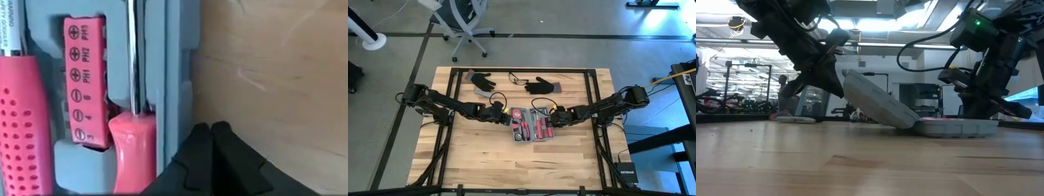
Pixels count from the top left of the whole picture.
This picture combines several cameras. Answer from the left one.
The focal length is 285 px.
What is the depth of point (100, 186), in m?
0.109
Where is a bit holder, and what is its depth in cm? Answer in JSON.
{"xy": [84, 79], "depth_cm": 10.1}
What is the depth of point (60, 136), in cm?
12.0
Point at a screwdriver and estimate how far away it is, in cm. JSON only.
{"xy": [131, 67], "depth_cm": 9.5}
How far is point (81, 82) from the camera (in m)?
0.102
